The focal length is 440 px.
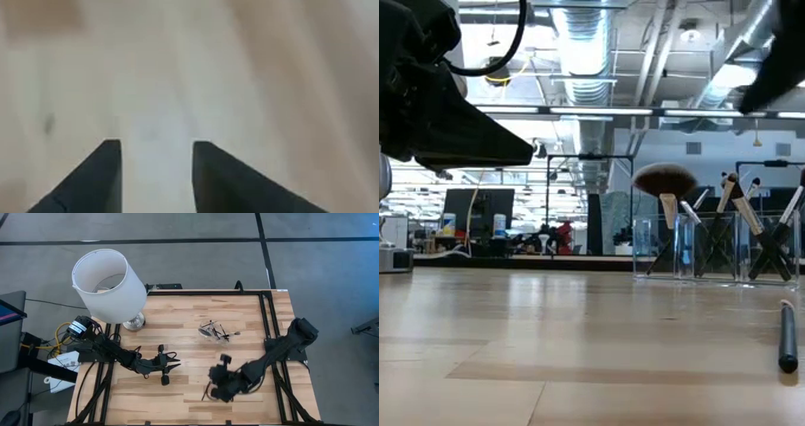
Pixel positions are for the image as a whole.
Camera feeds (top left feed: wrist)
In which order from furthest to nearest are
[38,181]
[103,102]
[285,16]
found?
[285,16], [103,102], [38,181]

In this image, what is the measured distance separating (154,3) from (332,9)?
0.364ft

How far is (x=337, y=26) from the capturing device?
0.281m

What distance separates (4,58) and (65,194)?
6.70 inches

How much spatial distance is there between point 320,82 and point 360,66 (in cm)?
3.1

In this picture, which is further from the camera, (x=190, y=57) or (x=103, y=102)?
(x=190, y=57)

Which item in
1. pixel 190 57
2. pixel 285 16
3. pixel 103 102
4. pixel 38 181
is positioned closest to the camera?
pixel 38 181

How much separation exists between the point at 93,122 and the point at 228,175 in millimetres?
143

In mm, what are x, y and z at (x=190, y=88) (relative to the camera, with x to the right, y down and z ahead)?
(0, -10, 240)

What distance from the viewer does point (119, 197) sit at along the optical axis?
86 mm

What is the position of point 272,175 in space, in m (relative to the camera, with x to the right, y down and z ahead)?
(0.042, 0.036, 0.239)

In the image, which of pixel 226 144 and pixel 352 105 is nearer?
pixel 226 144

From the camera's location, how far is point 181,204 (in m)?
0.219

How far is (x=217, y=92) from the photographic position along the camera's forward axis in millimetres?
244

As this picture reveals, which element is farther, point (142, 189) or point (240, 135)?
point (240, 135)

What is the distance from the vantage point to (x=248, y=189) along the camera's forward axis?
81 millimetres

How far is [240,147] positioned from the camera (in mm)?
238

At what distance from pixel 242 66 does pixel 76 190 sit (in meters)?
0.189

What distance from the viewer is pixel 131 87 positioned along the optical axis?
231 mm

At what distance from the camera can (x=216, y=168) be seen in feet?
0.300

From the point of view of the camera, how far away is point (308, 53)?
0.269m

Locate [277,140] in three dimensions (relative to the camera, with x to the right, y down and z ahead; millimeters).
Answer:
(45, 18, 246)

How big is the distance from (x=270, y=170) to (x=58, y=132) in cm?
11.1
